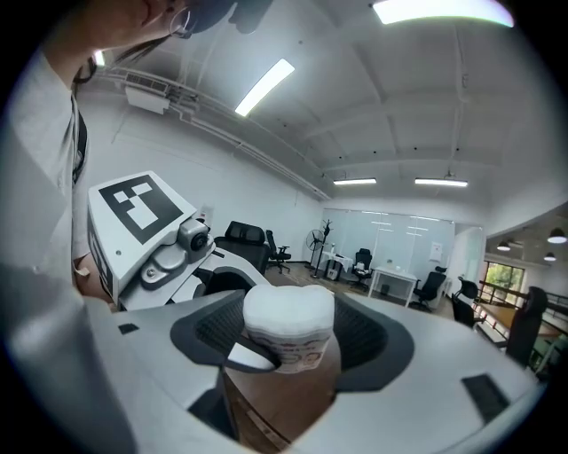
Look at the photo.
how far between pixel (x=261, y=201) and pixel (x=282, y=270)
(in centimetres)
Answer:
About 206 centimetres.
What's the depth of pixel (x=261, y=201) in this frame? (in centimetres)
Answer:
About 364 centimetres.
How far from the camera would you say pixel (x=282, y=270) is? (in centimetres)
Answer:
About 375 centimetres.
What's the depth of pixel (x=249, y=124) in this frame? (in centimetres)
Answer:
About 269 centimetres.
Give me the range from the camera to pixel (x=254, y=196). (in centimetres)
Answer:
About 348 centimetres.
What's the straight distance from pixel (x=249, y=124) over to pixel (x=378, y=202)? (in centimetres)
Answer:
About 430 centimetres.
Could you figure out which of pixel (x=358, y=205) and pixel (x=185, y=165) is farther away?
Answer:
Pixel (x=358, y=205).
